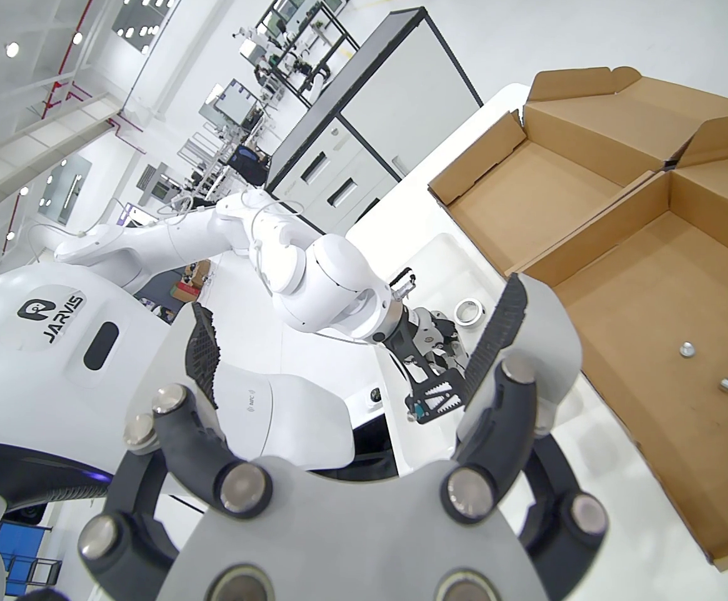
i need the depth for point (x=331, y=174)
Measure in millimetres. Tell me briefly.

Along the camera's viewing axis, point (x=331, y=174) is 1016 mm out.

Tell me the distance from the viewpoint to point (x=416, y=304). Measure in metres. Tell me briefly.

Measured from the camera, point (x=416, y=304) is 0.595 m away.

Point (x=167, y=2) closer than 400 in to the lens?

Yes.

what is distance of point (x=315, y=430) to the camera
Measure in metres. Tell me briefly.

Point (x=315, y=430) sits 0.539 m from the camera.

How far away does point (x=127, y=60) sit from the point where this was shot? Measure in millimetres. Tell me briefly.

Along the camera's viewing axis, point (x=127, y=60) is 4378 mm out.

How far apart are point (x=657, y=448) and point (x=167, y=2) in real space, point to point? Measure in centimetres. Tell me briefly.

Taking depth into account, point (x=657, y=448) and point (x=167, y=2) are 688.4 cm apart.

